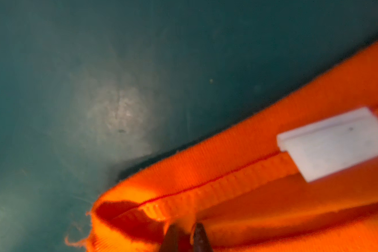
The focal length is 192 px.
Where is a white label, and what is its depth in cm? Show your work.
Pixel: (332, 143)
Endpoints: (324, 119), (342, 170)
Size in the image = √((342 - 324)² + (170 - 119)²) = 54 px
Actual size ≈ 2.0 cm
Distance = focal length · actual size / size in the image = 192 · 2.0 / 54 = 7.1 cm
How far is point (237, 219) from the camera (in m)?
0.081
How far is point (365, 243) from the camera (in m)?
0.075
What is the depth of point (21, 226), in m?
0.121
